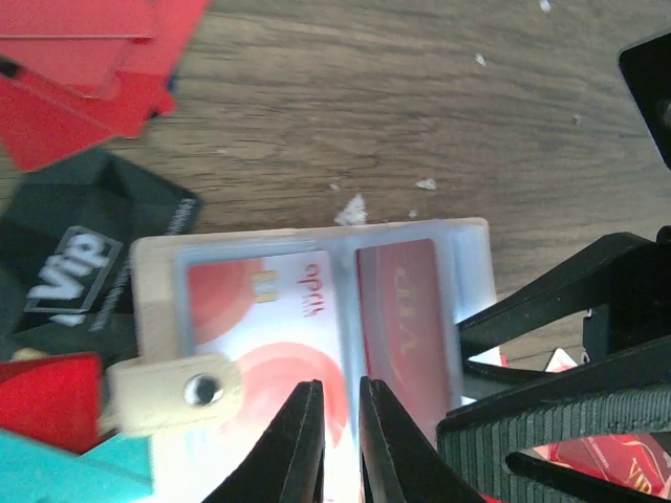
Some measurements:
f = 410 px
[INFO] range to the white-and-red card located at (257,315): 5.8 inches
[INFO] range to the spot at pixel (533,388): 3.6 inches
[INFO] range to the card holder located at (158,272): 5.6 inches
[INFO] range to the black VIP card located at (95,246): 5.4 inches
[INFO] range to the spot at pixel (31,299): 5.1 inches
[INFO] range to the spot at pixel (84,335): 5.4 inches
